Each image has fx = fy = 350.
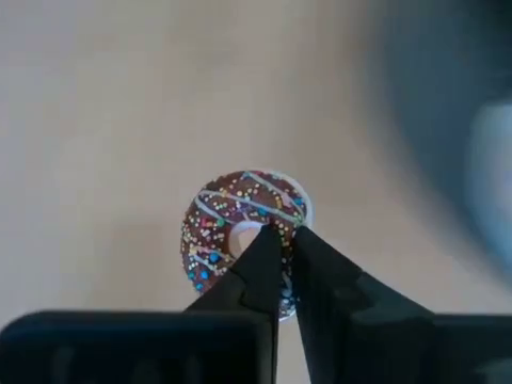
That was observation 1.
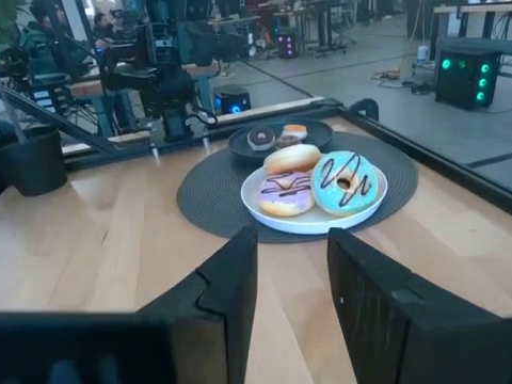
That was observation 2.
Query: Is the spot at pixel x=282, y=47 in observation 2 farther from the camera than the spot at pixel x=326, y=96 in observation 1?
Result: yes
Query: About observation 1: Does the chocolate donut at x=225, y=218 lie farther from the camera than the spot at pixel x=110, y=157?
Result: no
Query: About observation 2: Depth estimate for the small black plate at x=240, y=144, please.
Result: 65.8 centimeters
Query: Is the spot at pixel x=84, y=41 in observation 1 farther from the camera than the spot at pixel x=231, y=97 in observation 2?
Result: no
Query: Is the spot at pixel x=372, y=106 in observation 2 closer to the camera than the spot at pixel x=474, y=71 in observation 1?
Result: no
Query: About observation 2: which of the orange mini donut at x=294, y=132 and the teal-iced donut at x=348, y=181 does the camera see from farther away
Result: the orange mini donut
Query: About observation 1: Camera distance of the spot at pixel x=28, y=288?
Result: 18.5 centimeters
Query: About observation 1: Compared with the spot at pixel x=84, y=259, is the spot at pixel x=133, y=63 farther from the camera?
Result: yes
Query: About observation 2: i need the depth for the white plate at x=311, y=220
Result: 42.2 centimeters
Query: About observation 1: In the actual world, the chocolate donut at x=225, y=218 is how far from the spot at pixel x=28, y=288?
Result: 14.4 centimeters
